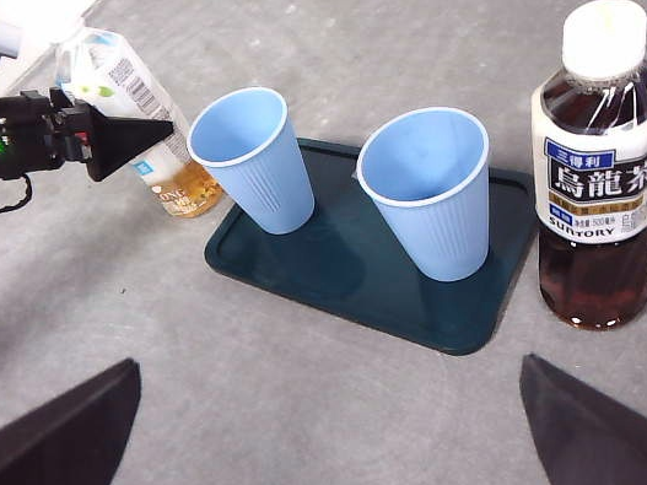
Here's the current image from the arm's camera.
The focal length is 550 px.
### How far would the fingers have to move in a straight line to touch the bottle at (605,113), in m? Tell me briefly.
Straight-line range from the fingertips to the bottle at (605,113): 0.178m.

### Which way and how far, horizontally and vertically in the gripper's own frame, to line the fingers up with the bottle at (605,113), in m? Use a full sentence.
Aligning the claw with the bottle at (605,113) in the gripper's own frame takes 0.114m right and 0.038m up.

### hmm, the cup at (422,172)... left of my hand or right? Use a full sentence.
To center on the cup at (422,172), the arm must translate right.

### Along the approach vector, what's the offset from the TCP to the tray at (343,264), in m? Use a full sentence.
Along where the gripper points, the separation between its tips and the tray at (343,264) is 0.308m.

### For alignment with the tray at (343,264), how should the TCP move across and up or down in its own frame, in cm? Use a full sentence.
The in-plane displacement from the gripper axis to the tray at (343,264) amounts to 1.0cm right and 10.8cm down.

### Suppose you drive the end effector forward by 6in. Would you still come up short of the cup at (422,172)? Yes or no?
Yes.

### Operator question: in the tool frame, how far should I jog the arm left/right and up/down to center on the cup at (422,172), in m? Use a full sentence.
To center the cup at (422,172) on the tool axis, the gripper moves 0.067m right and 0.027m down.

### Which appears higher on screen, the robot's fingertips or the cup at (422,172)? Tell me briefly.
In the photo, the cup at (422,172) appears higher than the robot's fingertips.

